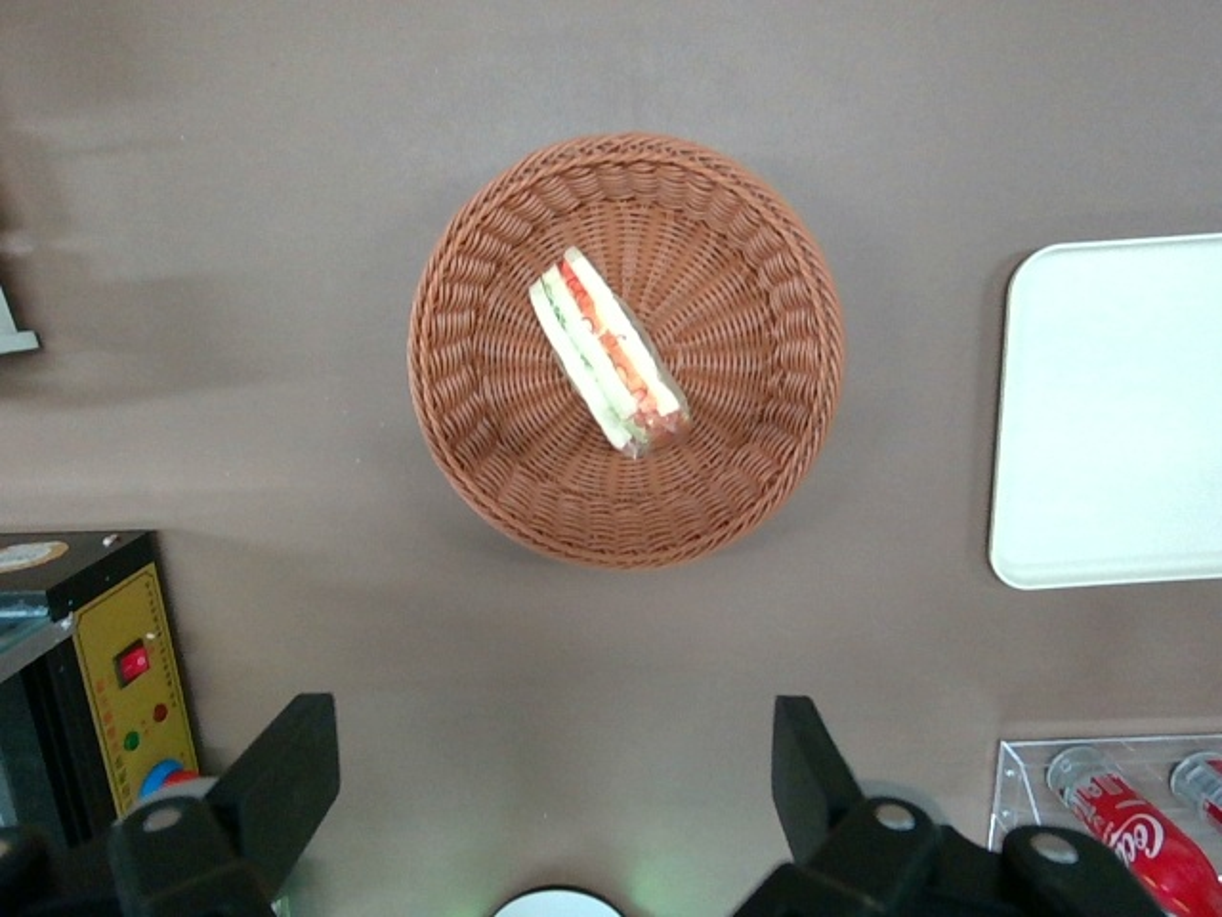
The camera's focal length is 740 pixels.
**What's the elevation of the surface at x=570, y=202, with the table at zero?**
about 0.8 inches

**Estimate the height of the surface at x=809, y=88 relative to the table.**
about 0.0 inches

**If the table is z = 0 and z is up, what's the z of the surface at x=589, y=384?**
about 4.0 inches

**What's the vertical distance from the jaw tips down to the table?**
about 16.2 inches

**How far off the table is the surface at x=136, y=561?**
about 1.4 inches

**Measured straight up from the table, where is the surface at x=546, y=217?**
about 0.6 inches

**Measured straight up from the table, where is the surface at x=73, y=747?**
about 5.2 inches

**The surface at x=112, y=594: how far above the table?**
about 2.7 inches

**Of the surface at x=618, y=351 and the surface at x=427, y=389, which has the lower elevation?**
the surface at x=427, y=389

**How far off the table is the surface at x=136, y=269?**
about 0.0 inches

